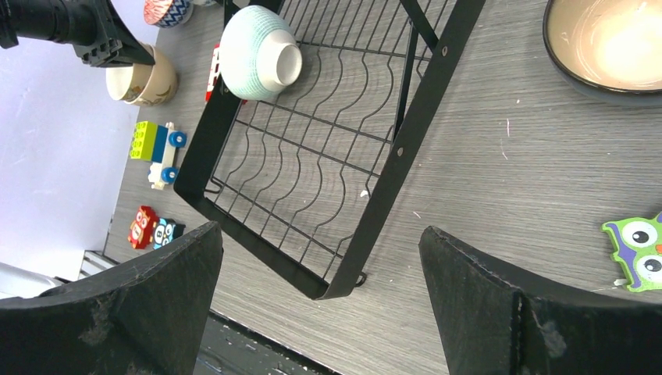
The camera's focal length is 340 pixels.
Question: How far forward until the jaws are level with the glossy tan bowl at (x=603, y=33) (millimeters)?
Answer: 172 mm

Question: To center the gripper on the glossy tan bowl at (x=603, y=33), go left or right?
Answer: right

